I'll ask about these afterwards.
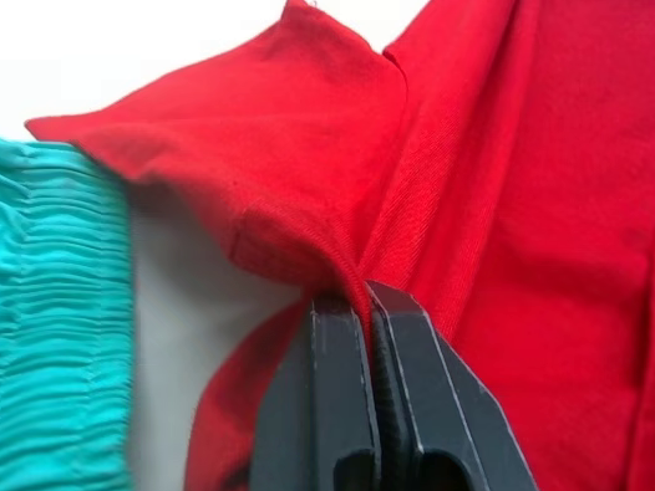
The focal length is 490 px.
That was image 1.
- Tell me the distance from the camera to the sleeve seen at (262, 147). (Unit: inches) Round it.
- 5 inches.
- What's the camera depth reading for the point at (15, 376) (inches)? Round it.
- 4 inches.
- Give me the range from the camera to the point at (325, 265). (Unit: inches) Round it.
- 3 inches.
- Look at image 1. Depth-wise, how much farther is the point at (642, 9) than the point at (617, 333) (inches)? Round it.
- 4 inches.
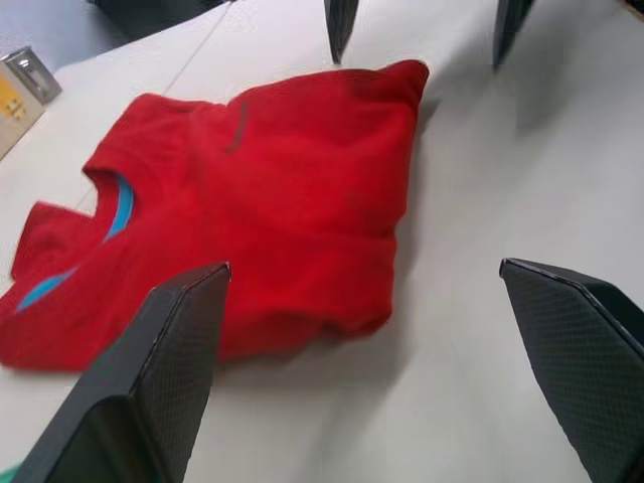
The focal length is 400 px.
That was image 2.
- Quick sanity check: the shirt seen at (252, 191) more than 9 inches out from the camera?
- No.
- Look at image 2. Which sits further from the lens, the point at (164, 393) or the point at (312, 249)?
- The point at (312, 249).
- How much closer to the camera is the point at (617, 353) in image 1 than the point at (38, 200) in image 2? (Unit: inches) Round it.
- 8 inches.
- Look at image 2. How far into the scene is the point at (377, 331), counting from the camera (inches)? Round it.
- 6 inches.
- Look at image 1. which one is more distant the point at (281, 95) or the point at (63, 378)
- The point at (281, 95).
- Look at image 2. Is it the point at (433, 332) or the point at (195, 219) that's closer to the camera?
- The point at (433, 332).
